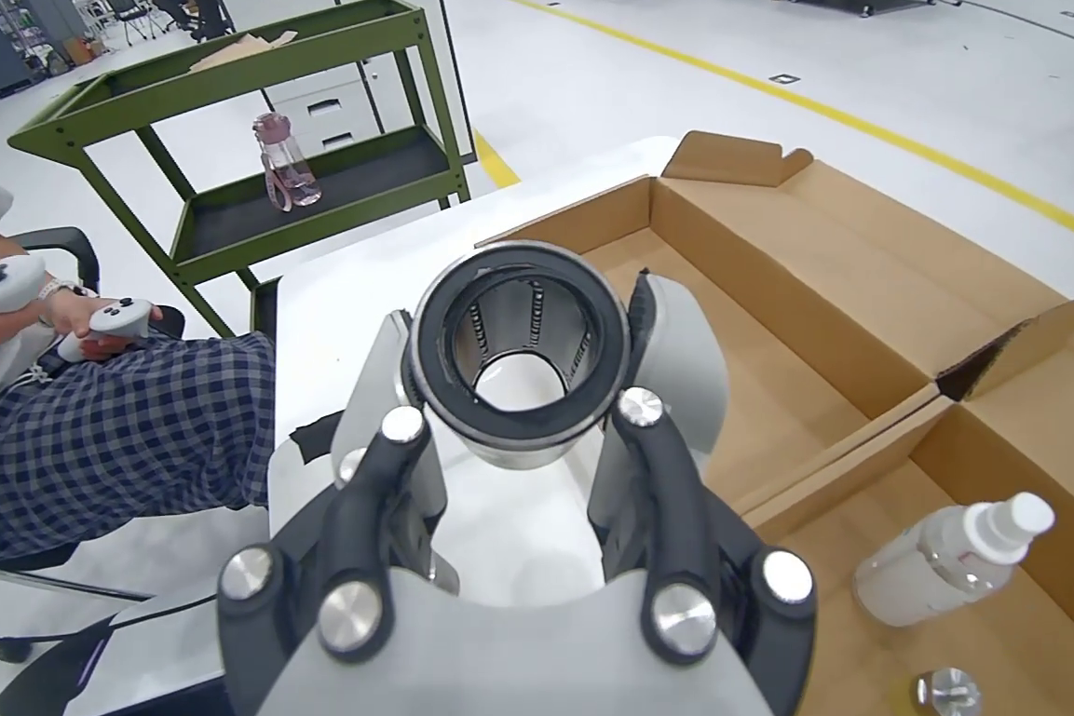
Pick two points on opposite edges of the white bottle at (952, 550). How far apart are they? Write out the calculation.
Physical span ~ 4.2 cm
Endpoints: (936, 511), (975, 602)
Span in the image = sqrt((975 - 936)**2 + (602 - 511)**2) = 99 px
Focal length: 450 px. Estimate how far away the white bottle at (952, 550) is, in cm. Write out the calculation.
Depth = focal length * physical span / span in the image = 450 * 4.2 / 99 = 19.1 cm
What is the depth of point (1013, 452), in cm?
23.2
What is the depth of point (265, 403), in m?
0.477
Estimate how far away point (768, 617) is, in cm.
6.1
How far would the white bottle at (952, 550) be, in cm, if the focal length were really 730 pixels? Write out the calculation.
Depth = focal length * physical span / span in the image = 730 * 4.2 / 99 = 31.0 cm
